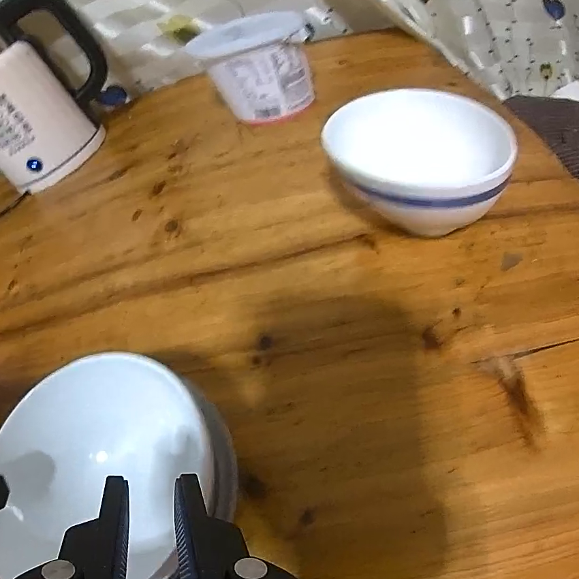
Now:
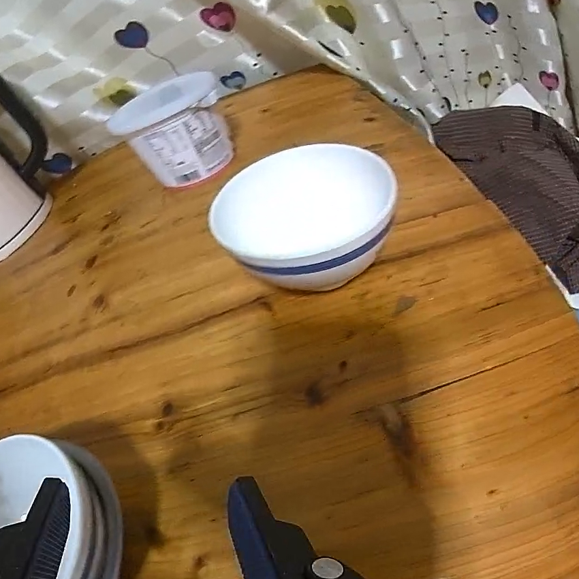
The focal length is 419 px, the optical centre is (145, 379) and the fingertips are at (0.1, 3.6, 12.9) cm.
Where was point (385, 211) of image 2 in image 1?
[508, 161]
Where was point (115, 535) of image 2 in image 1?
[224, 479]
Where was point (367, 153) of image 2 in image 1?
[477, 107]
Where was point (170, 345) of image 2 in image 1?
[260, 275]
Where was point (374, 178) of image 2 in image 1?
[489, 130]
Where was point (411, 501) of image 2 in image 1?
[528, 459]
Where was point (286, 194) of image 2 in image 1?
[394, 132]
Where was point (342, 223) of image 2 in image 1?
[458, 165]
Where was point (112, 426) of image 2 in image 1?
[195, 358]
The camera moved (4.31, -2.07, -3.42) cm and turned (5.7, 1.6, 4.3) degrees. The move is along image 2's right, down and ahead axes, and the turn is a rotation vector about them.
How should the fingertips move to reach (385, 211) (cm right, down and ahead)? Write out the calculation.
Same point in image 1: (508, 161)
Lens distortion: too large to triangulate
Estimated depth ~ 16.8 cm
Right of the camera ~ 11.7 cm
Down from the camera ~ -8.2 cm
From the fingertips = (right, down, depth) - fingertips = (11.7, -8.2, 16.8) - (0.1, 3.6, 12.9) = (11.6, -11.8, 3.9) cm
Between the fingers? no
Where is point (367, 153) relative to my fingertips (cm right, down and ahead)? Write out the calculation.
Same point in image 1: (477, 107)
Lens distortion: too large to triangulate
Estimated depth ~ 19.6 cm
Right of the camera ~ 13.1 cm
Down from the camera ~ -13.4 cm
From the fingertips = (right, down, depth) - fingertips = (13.1, -13.4, 19.6) - (0.1, 3.6, 12.9) = (13.0, -17.0, 6.7) cm
Between the fingers? no
